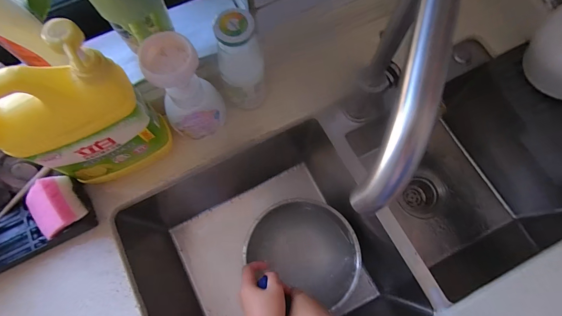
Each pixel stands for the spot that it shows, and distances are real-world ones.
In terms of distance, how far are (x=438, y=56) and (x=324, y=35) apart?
36.0cm

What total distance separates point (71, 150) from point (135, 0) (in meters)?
0.195

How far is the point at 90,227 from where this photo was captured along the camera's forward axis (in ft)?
1.464

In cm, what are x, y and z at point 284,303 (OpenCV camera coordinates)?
(0.4, 20.6, 41.8)

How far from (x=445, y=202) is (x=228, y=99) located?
51.6cm

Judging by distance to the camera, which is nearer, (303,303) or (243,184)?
(303,303)

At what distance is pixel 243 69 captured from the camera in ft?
1.359

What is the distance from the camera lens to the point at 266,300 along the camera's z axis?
409mm

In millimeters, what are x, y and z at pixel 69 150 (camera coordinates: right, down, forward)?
(-246, -8, 347)

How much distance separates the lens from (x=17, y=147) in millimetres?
314

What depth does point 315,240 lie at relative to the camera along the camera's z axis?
59.5 cm

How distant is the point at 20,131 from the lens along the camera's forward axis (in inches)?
11.97

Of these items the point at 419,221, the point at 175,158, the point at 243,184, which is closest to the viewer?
the point at 175,158

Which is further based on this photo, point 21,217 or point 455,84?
point 455,84

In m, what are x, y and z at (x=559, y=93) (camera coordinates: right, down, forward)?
(0.423, -0.097, 0.475)

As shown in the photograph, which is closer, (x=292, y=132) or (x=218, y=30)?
(x=218, y=30)

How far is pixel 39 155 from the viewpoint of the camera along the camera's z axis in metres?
0.334

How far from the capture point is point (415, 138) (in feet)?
0.548

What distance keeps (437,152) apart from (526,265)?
0.294 meters

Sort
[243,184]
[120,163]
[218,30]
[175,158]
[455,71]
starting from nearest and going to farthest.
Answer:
[218,30] < [120,163] < [175,158] < [455,71] < [243,184]

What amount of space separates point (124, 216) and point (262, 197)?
0.280m

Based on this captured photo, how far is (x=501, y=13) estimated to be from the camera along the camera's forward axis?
0.575 metres

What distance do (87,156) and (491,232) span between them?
2.452ft
